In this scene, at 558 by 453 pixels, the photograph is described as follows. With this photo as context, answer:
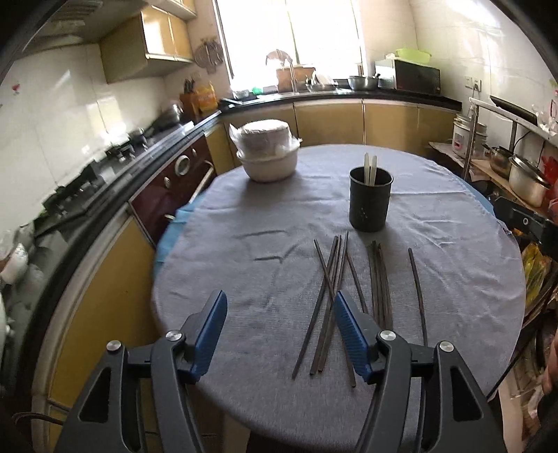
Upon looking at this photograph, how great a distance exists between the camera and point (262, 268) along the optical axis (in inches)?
14.14

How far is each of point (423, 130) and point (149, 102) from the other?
1964 mm

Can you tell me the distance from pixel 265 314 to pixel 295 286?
0.06m

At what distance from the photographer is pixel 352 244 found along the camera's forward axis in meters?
0.36

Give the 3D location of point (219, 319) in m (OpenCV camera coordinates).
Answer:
(-0.030, 0.041, 0.101)

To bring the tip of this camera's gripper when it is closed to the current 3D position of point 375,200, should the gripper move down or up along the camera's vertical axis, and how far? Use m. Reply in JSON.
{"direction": "up", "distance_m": 0.101}

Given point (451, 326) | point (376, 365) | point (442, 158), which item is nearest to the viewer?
point (376, 365)

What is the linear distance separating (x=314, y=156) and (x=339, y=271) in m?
0.50

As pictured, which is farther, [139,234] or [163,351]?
[139,234]

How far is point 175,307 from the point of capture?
32.0 cm

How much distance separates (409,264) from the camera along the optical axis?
30.9cm

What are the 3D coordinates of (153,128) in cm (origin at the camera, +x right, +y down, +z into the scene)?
(-57.5, -51.1, 76.5)

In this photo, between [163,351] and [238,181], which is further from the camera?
[238,181]

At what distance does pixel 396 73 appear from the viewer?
3.179ft

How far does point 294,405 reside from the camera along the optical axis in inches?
7.59

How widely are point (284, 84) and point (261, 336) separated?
172.3cm

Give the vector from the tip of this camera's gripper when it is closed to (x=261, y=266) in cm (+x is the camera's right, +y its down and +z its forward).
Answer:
(-2.9, 1.1, 23.2)

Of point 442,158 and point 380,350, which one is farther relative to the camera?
point 442,158

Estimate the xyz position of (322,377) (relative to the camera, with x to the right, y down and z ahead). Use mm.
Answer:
(52, 165, 213)

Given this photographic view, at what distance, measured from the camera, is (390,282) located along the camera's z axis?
0.29 metres

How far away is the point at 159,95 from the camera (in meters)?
1.22

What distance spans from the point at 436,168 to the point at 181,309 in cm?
79.7

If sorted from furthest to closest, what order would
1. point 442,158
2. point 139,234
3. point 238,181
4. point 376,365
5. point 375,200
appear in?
point 442,158
point 238,181
point 139,234
point 375,200
point 376,365

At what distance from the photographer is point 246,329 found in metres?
0.28

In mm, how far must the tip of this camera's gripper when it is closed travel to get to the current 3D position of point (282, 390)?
164

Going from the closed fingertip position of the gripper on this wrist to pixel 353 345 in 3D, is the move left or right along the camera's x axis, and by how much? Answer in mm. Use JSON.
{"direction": "right", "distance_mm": 32}

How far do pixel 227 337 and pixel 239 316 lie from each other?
3.7cm
